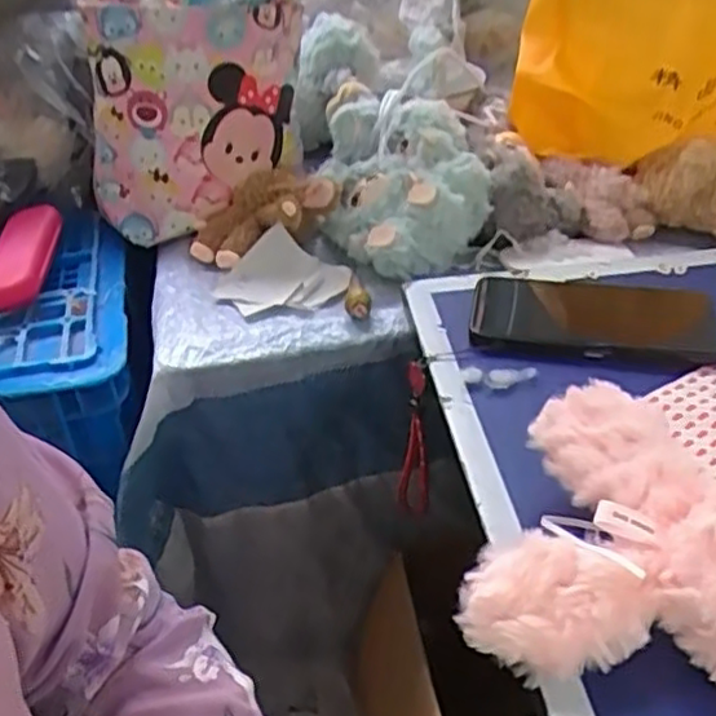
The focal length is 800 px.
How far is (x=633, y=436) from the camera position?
39.8 cm

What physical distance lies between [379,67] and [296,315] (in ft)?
1.108

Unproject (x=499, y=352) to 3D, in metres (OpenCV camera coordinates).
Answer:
(0.094, -0.004, 0.535)

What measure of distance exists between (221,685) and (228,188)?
0.460m

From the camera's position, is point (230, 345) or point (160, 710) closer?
point (160, 710)

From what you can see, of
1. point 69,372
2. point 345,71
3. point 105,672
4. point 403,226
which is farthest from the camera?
point 345,71

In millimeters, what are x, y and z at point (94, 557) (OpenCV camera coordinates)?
(-109, 83, 328)

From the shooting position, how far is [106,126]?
0.685 meters

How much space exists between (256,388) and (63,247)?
0.256 meters

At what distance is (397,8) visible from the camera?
82.8cm

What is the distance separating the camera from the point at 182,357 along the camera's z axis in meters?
0.603

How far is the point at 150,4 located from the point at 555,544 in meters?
0.510

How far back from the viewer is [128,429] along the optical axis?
0.646m

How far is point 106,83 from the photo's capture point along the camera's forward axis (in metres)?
0.662

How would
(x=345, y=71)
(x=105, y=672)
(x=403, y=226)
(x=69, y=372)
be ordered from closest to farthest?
(x=105, y=672)
(x=69, y=372)
(x=403, y=226)
(x=345, y=71)

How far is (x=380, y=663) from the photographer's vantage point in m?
0.766

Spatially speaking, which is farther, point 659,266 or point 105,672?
point 659,266

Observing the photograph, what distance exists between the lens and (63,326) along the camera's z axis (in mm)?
629

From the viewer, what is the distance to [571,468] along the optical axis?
1.324 feet

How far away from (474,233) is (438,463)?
0.200m

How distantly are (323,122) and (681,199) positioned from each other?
351 millimetres

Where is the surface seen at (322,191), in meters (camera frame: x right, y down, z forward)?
(-0.031, -0.142, 0.687)

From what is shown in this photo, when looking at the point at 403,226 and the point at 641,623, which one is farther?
the point at 403,226
